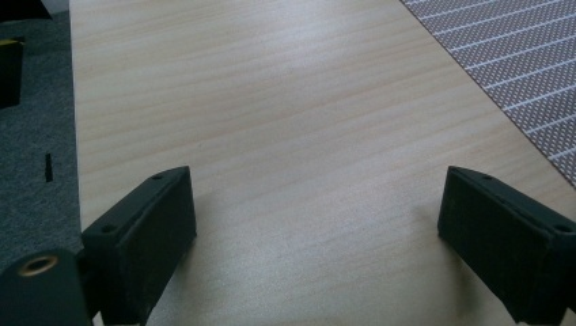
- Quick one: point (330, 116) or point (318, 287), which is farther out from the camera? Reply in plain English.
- Between point (318, 287) and point (330, 116), the greater distance from the camera belongs to point (330, 116).
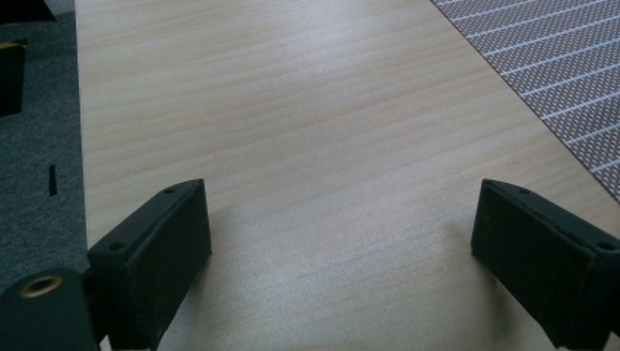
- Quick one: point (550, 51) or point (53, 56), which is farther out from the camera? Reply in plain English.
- Between point (53, 56) and point (550, 51), the greater distance from the camera belongs to point (53, 56).
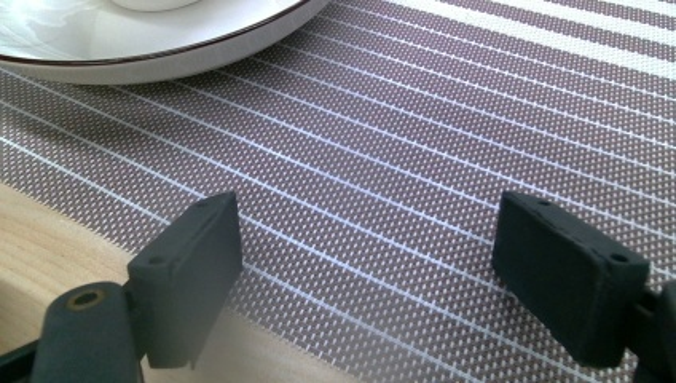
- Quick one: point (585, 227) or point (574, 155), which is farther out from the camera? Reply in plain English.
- Between point (574, 155) and point (585, 227), the greater distance from the camera belongs to point (574, 155).
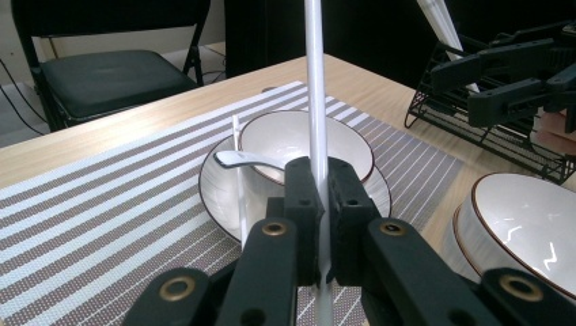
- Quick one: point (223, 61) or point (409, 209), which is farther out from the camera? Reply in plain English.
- Between point (409, 209) and point (223, 61), the greater distance from the camera belongs to point (223, 61).
